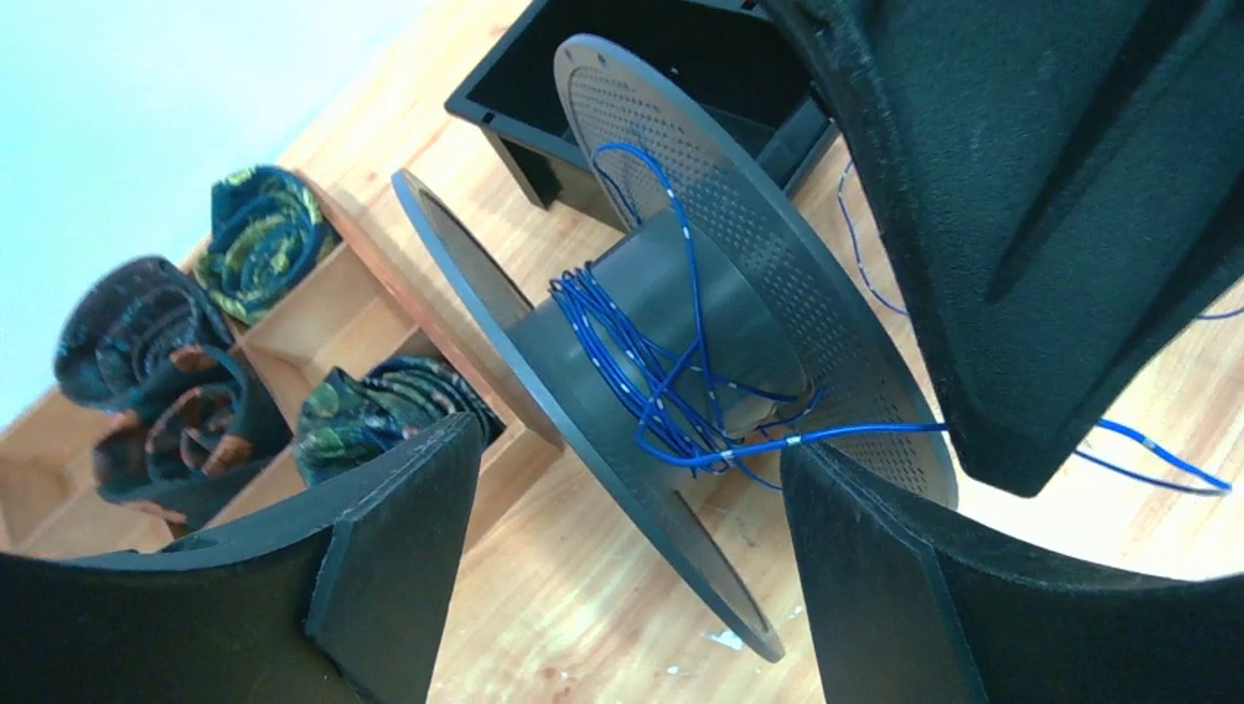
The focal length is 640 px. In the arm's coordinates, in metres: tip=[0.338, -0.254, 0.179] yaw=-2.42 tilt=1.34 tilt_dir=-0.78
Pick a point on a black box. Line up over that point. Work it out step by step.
Black box: pixel (710, 40)
Going straight down, the gripper lands at: (667, 474)
Offset right in the image ≈ 0.007 m
Offset up in the image ≈ 0.280 m
Image right, in the arm's axes = (cos(yaw), sin(yaw)) = (cos(-2.42), sin(-2.42)) = (-0.751, -0.661)
Image up, in the arm's axes = (-sin(yaw), cos(yaw)) = (0.661, -0.751)
Move = offset right × image right + offset up × image up = 0.007 × (-0.751, -0.661) + 0.280 × (0.661, -0.751) = (0.180, -0.215) m
New position = tip + move = (0.338, -0.254) + (0.180, -0.215) = (0.518, -0.469) m
Distance to move = √(0.180² + (-0.215)²) = 0.280 m
Lined up already (within 0.02 m)? 0.280 ≥ 0.02, so no
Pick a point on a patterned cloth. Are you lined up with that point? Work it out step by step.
Patterned cloth: pixel (273, 235)
Going straight down, the gripper lands at: (667, 474)
Offset right in the image ≈ -0.278 m
Offset up in the image ≈ 0.194 m
Image right, in the arm's axes = (cos(yaw), sin(yaw)) = (cos(-2.42), sin(-2.42)) = (-0.751, -0.661)
Image up, in the arm's axes = (-sin(yaw), cos(yaw)) = (0.661, -0.751)
Move = offset right × image right + offset up × image up = -0.278 × (-0.751, -0.661) + 0.194 × (0.661, -0.751) = (0.337, 0.038) m
New position = tip + move = (0.338, -0.254) + (0.337, 0.038) = (0.675, -0.216) m
Distance to move = √(0.337² + 0.038²) = 0.339 m
Lined up (within 0.02 m)? 0.339 ≥ 0.02, so no
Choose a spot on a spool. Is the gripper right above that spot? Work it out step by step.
Spool: pixel (797, 336)
Going straight down, the gripper lands at: (667, 474)
Offset right in the image ≈ 0.040 m
Offset up in the image ≈ 0.034 m
Image right, in the arm's axes = (cos(yaw), sin(yaw)) = (cos(-2.42), sin(-2.42)) = (-0.751, -0.661)
Image up, in the arm's axes = (-sin(yaw), cos(yaw)) = (0.661, -0.751)
Move = offset right × image right + offset up × image up = 0.040 × (-0.751, -0.661) + 0.034 × (0.661, -0.751) = (-0.008, -0.052) m
New position = tip + move = (0.338, -0.254) + (-0.008, -0.052) = (0.330, -0.306) m
Distance to move = √((-0.008)² + (-0.052)²) = 0.053 m
Lined up (within 0.02 m)? 0.053 ≥ 0.02, so no
